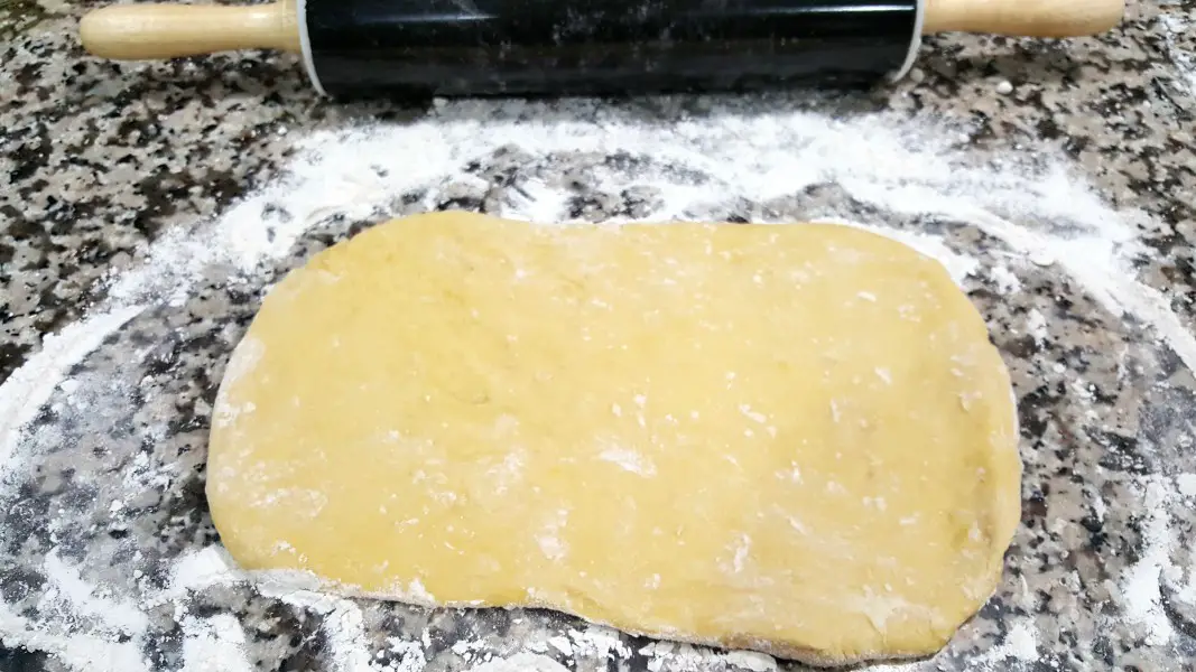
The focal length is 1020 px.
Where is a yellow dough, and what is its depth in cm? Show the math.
Location: (631, 428)
Edges: (219, 399), (1014, 458)
Span in pixels = √((1014 − 219)² + (458 − 399)²) = 797 px
True span ≈ 31.0 cm
Distance from the camera = focal length × true span / span in pixels = 1020 × 31.0 / 797 = 39.7 cm
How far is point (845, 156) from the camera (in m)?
0.504
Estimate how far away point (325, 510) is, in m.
0.388
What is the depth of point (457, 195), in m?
0.497
